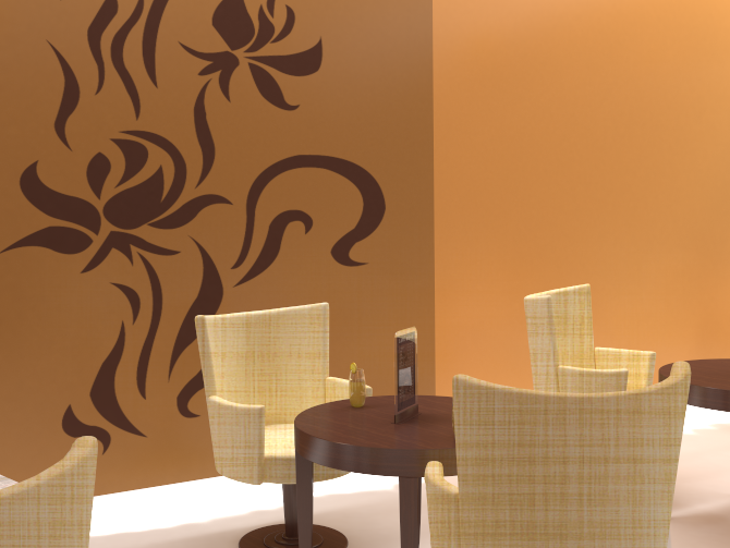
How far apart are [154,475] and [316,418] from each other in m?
1.45

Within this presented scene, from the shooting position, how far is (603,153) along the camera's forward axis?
614cm

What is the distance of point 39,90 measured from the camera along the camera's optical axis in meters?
4.31

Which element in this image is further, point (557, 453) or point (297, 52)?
point (297, 52)

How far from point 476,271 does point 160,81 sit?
2164mm

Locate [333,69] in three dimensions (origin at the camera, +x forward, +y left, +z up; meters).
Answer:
(5.10, 0.17, 1.09)

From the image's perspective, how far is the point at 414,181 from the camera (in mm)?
5413

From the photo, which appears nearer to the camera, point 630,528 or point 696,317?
point 630,528

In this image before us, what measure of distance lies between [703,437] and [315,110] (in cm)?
317

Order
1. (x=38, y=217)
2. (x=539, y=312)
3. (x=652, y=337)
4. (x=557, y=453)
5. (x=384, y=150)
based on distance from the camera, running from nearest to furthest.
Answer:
(x=557, y=453) < (x=38, y=217) < (x=539, y=312) < (x=384, y=150) < (x=652, y=337)

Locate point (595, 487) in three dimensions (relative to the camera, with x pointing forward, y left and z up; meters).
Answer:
(2.60, -0.60, -0.56)

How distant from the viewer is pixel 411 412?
145 inches

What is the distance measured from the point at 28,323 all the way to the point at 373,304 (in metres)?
1.86

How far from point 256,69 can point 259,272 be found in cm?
104

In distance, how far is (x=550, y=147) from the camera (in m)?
5.92

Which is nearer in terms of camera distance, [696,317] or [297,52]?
[297,52]

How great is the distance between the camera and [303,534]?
12.0 ft

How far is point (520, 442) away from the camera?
2.58 meters

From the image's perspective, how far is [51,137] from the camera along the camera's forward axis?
14.3 feet

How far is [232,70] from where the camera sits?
189 inches

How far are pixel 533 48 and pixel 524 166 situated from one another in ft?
2.30

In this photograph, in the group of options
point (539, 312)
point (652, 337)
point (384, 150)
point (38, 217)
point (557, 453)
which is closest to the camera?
point (557, 453)

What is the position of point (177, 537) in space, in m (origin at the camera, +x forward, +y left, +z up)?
(4.30, 0.84, -1.18)
